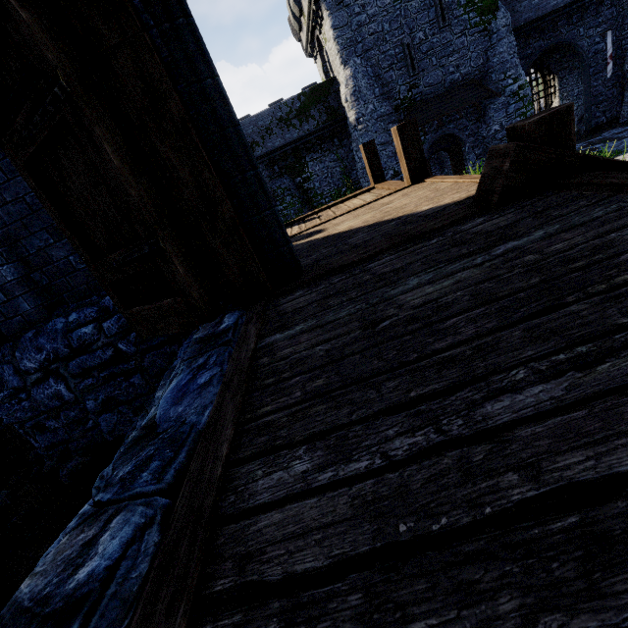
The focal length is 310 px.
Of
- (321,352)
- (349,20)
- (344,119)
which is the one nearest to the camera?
(321,352)

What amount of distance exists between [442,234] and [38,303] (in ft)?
15.4

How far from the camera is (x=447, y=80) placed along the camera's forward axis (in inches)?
797

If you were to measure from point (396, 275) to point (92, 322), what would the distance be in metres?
3.66

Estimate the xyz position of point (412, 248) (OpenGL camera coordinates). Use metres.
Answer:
(0.83, 0.55, -2.63)

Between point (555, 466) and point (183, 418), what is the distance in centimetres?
169

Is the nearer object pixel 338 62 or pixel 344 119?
pixel 338 62

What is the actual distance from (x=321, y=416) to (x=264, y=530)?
45cm

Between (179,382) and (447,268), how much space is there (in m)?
1.96

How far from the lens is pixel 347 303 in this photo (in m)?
2.17

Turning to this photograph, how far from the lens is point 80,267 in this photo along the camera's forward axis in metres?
3.92

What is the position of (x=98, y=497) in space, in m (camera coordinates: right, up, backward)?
(-1.00, -0.85, -1.46)

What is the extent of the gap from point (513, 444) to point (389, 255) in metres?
2.03

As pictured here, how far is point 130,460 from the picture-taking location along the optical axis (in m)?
1.60

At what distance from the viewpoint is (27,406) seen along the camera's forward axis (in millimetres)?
3799

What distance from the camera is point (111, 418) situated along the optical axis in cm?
391

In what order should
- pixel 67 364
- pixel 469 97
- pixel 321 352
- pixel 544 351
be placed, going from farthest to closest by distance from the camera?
pixel 469 97 → pixel 67 364 → pixel 321 352 → pixel 544 351

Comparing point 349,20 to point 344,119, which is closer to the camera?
point 349,20

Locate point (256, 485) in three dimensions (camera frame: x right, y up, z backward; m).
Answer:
(-0.20, -0.61, -1.11)

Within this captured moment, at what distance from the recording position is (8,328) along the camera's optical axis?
388cm

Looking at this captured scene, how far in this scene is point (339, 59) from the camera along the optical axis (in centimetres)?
1978

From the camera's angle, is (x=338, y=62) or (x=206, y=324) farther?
(x=338, y=62)

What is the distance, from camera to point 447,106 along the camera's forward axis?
20141 millimetres
